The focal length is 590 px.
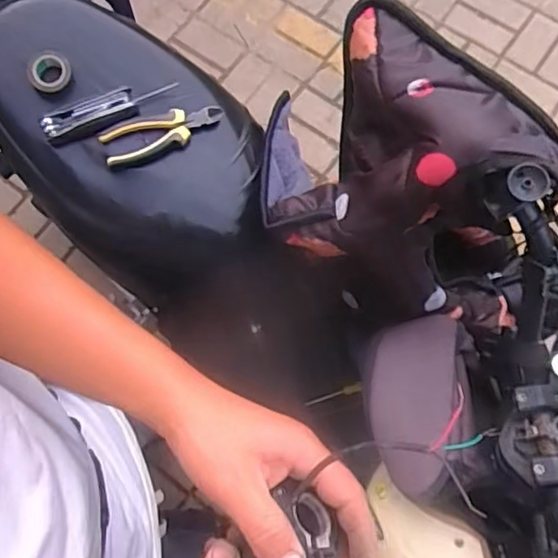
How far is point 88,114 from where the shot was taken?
0.70 meters

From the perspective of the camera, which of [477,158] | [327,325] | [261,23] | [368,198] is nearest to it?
[477,158]

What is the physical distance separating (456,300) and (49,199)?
1.840 ft

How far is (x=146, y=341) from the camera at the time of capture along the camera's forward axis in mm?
365

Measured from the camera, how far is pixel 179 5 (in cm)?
167.0

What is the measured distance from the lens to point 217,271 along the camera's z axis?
804 mm

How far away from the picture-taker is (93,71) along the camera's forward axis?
2.302 feet

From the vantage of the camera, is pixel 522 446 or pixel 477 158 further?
pixel 522 446

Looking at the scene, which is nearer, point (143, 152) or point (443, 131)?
point (443, 131)

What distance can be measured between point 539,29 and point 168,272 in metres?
1.44

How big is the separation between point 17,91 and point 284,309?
563mm

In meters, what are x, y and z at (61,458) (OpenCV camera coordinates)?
(-0.151, 0.123, 0.416)

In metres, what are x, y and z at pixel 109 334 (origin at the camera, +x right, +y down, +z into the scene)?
(-0.105, 0.034, 0.364)

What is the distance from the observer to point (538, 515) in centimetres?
59.4

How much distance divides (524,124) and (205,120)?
1.261 ft

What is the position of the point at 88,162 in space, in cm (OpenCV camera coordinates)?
(-23.6, -14.5, 71.4)

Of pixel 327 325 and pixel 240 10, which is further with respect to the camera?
pixel 240 10

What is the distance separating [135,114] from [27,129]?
0.432 ft

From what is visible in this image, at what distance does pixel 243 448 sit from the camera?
1.092 ft

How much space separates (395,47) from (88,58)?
1.237 ft

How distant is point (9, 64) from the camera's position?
68.1 cm

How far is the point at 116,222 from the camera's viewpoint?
2.431 feet

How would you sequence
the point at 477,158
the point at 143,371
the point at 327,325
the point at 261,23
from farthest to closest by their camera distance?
the point at 261,23 > the point at 327,325 > the point at 477,158 > the point at 143,371
